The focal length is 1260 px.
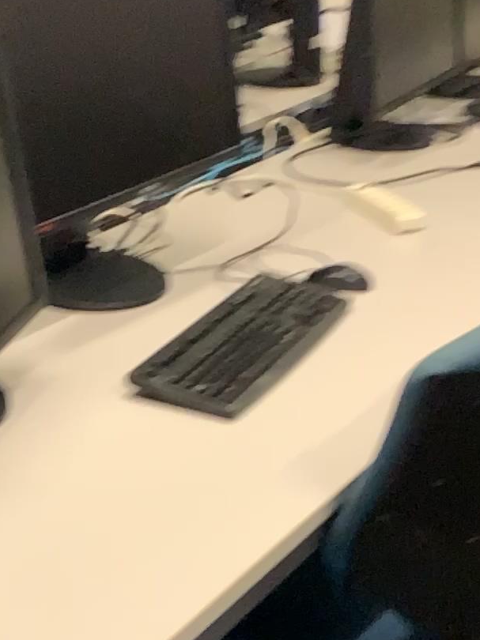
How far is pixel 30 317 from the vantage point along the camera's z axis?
189 cm

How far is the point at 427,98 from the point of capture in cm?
339

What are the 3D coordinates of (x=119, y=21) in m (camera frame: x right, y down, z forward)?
(-0.19, -0.46, 1.95)

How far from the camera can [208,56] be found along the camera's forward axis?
211cm

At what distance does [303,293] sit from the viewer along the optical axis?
2.07 metres

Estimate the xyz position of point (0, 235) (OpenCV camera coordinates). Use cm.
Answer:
(-33, -12, 172)

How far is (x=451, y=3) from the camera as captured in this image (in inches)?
131

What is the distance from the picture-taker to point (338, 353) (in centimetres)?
188

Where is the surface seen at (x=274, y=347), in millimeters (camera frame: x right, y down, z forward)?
(49, 41, 1866)

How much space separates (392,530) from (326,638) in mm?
312

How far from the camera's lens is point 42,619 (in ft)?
4.01

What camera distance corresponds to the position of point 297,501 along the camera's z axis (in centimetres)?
147

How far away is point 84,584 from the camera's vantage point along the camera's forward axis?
129cm
